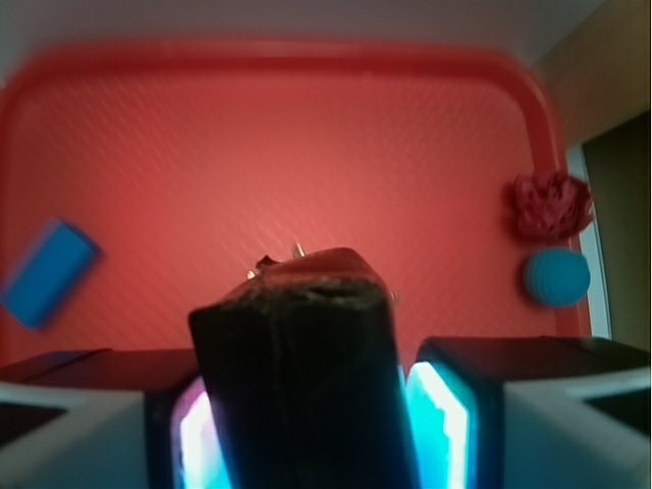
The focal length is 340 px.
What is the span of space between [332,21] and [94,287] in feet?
0.801

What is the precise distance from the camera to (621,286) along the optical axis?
0.770 ft

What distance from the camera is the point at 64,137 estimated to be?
8.56 inches

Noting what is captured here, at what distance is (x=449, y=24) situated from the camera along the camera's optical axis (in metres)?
0.230

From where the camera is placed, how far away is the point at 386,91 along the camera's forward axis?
24.3cm

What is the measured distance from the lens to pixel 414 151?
23.9 centimetres

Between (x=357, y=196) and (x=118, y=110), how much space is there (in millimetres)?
174

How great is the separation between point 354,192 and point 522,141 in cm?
14.2

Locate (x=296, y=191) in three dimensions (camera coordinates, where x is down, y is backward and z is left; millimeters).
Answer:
(-39, -227, 9)

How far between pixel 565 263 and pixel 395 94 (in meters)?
0.164

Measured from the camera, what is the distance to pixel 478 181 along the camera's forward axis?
242 mm

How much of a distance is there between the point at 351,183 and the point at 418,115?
74 millimetres

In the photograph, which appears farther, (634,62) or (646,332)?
(646,332)

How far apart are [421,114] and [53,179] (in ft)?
0.856

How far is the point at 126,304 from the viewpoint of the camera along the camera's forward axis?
209mm

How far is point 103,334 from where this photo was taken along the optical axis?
206 mm

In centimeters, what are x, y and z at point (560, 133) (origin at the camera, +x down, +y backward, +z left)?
(-8.6, -23.6, -18.7)

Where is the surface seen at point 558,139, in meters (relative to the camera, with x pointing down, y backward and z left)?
(-0.082, -0.236, -0.185)

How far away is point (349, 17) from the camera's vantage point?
0.758ft

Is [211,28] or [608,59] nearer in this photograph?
[608,59]
